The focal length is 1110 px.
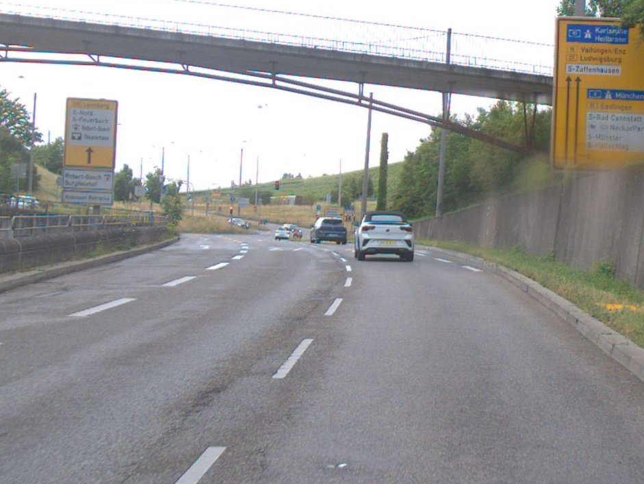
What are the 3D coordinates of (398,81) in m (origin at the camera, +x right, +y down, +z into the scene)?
(3.09, -6.19, 44.63)

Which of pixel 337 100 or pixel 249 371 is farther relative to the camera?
pixel 337 100

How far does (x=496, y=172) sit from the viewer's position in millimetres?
52453

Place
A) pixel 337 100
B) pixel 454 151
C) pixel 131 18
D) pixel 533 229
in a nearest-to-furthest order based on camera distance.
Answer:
1. pixel 533 229
2. pixel 131 18
3. pixel 337 100
4. pixel 454 151

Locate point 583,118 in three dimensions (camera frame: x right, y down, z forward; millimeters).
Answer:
(6447, -2889, 26748)

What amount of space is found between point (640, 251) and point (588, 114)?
29.4 ft

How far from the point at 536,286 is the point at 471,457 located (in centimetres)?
1461

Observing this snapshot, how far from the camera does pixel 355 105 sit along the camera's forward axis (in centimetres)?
4498

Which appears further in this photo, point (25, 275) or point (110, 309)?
point (25, 275)

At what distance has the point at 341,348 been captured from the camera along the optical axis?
1226cm

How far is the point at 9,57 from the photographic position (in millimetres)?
44984

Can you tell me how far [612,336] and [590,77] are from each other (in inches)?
605

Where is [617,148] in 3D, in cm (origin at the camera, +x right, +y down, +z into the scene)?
(728, -219, 2665)

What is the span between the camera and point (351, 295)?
796 inches

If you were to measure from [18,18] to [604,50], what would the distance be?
23581 mm

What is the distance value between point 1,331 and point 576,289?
8.85m

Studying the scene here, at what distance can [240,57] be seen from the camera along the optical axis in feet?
139

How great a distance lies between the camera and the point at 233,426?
7956mm

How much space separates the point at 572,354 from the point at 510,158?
137ft

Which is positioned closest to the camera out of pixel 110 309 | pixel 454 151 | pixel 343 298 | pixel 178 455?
pixel 178 455

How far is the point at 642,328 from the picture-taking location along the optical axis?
40.9 ft

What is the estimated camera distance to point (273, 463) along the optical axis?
6.91 meters

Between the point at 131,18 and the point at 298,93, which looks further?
the point at 298,93
